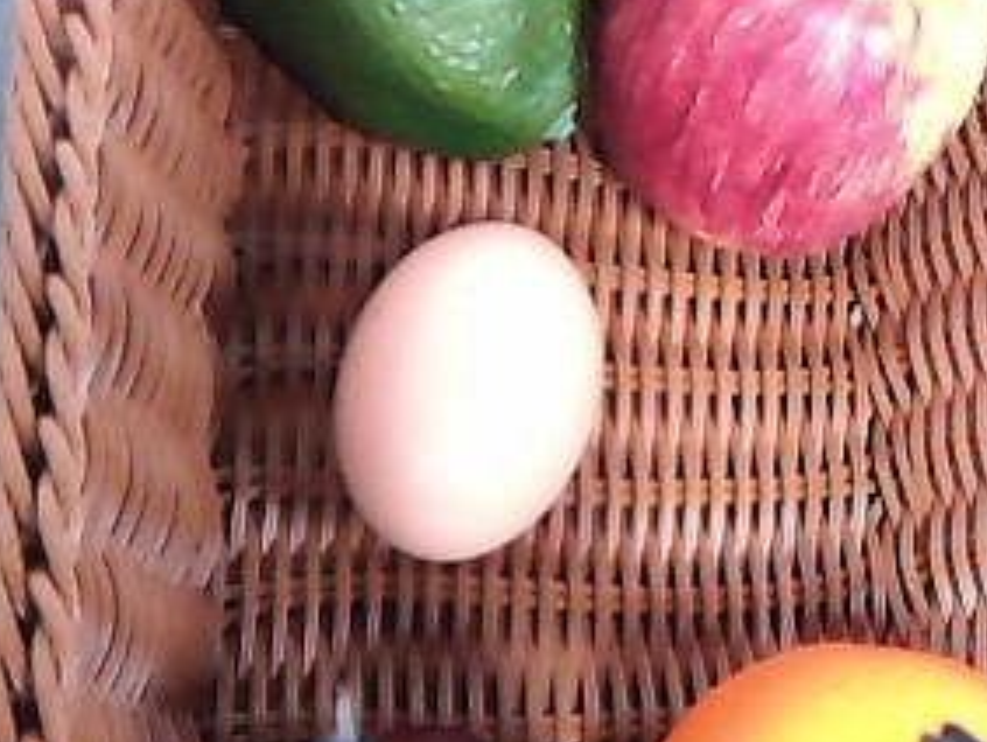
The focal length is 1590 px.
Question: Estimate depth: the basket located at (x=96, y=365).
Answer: 22.8 centimeters.

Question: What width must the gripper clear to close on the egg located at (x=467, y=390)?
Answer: 4.5 centimeters.

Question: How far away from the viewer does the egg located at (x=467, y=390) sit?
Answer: 25.6 centimeters.

